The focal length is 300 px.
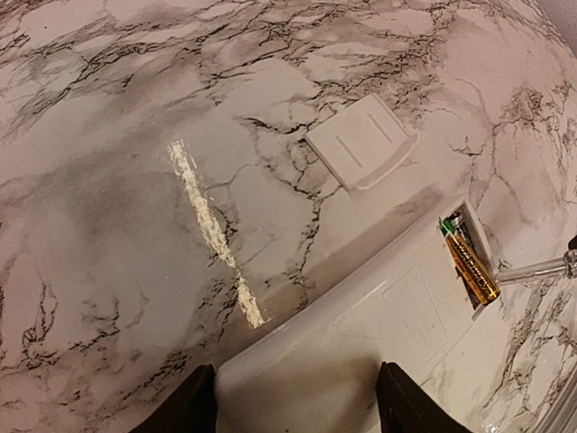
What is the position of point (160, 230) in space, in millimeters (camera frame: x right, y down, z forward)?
(-49, 3, 104)

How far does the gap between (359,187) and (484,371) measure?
12.1 centimetres

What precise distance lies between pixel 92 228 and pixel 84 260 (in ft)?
0.04

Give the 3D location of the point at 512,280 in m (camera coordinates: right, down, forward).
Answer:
(0.101, 0.027, 0.114)

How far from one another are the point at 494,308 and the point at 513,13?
1.186 feet

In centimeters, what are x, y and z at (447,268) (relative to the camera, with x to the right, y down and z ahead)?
(6.2, 1.8, 11.1)

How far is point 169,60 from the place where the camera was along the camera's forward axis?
0.389 ft

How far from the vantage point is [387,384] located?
3.24 inches

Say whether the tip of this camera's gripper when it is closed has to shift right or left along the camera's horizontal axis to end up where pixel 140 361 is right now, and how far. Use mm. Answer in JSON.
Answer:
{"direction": "left", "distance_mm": 56}

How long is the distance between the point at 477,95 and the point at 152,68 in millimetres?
198

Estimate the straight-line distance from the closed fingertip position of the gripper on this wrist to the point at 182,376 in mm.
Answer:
41

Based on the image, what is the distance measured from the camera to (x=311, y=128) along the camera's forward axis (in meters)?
0.13

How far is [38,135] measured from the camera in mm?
96

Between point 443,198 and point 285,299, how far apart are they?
0.305 ft

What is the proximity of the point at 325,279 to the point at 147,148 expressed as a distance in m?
0.09

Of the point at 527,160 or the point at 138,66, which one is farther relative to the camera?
the point at 527,160

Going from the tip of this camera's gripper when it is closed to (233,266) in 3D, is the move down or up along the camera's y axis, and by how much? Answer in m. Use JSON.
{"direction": "up", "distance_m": 0.037}

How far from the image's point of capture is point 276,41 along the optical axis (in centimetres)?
13.5

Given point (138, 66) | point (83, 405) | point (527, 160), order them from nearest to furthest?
point (83, 405) < point (138, 66) < point (527, 160)

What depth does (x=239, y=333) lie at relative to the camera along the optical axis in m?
0.10

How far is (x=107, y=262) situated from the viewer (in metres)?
0.10

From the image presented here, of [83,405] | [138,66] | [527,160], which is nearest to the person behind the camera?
[83,405]

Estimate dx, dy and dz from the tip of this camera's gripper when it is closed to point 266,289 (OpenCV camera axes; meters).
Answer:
(-0.011, -0.029, 0.017)

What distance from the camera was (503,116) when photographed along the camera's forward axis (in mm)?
175

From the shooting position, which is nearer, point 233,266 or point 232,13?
point 233,266

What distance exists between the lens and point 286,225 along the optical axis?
0.12 m
